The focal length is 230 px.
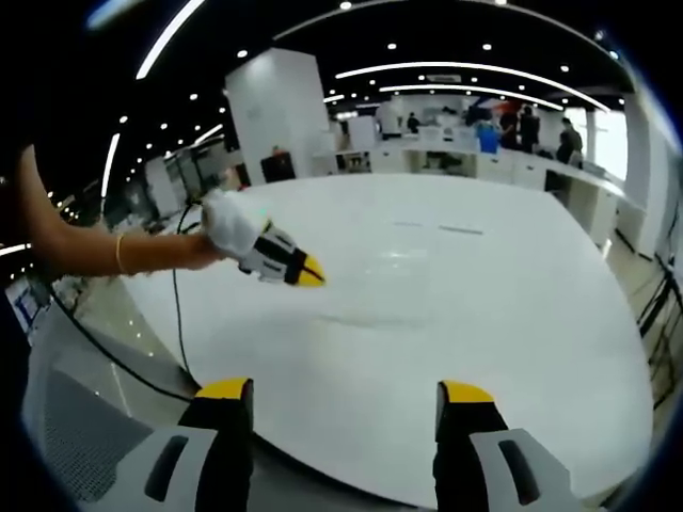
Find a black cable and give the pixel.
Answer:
(178, 317)

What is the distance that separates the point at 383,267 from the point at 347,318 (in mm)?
147

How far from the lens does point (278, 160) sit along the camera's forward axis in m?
2.237

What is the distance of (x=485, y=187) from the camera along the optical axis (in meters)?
0.818

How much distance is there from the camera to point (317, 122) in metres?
2.333

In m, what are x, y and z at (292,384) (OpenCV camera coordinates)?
(-0.067, 0.153, 0.268)

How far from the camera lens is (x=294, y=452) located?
0.619 feet

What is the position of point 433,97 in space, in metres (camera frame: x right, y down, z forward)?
(1.872, -3.571, 3.369)

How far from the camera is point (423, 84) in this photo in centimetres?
325.0

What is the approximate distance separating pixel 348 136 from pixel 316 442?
2780 millimetres

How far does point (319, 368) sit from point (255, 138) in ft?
8.947

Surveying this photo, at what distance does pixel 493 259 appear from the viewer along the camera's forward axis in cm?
41.0

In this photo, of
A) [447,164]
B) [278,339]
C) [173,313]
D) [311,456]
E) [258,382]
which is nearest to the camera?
[311,456]

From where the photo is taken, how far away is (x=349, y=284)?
1.390 feet

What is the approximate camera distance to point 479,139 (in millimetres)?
1755

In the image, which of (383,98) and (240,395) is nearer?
(240,395)

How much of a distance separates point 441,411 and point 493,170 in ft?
8.256

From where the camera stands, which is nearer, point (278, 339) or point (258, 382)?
point (258, 382)
